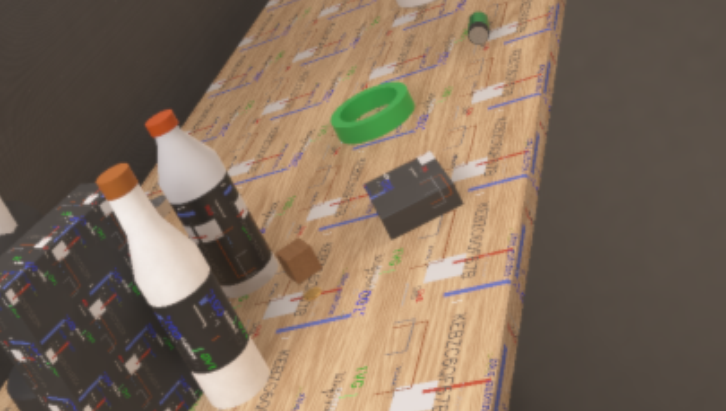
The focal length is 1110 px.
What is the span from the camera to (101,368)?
919mm

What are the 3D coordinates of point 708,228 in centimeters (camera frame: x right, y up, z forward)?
(73.6, -4.6, 250.1)

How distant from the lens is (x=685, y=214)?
258.0 cm

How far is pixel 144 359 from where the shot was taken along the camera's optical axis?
3.132ft

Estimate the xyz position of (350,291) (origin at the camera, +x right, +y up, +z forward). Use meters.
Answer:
(-0.013, -0.080, 1.048)

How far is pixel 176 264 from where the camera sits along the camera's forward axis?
90.9cm

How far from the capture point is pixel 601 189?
2813mm

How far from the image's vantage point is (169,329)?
0.938 m

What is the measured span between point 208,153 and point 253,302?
156mm

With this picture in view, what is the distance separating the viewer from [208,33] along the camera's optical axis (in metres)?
1.980

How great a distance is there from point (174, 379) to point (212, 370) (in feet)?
0.165

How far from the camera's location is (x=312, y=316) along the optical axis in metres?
1.039
